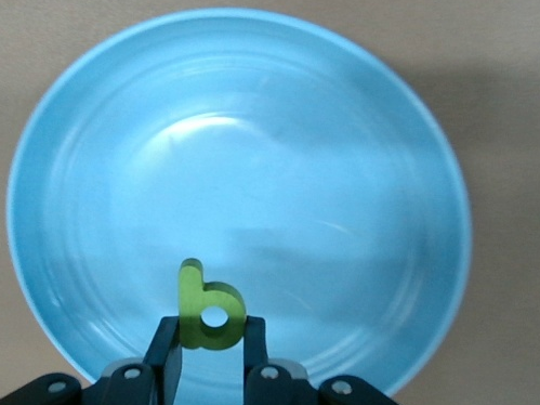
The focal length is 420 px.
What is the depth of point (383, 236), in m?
0.189
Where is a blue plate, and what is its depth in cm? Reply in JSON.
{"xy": [82, 151], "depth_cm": 19.2}
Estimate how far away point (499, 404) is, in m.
0.214
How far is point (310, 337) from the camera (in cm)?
21.0
